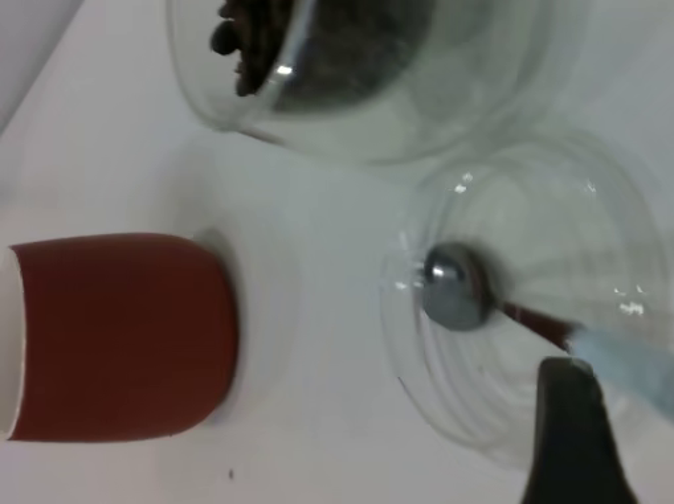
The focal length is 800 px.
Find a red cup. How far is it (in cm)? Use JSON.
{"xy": [119, 324], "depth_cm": 32.7}
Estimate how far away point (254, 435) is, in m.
0.341
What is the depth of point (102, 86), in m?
0.541
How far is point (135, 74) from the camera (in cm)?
48.9
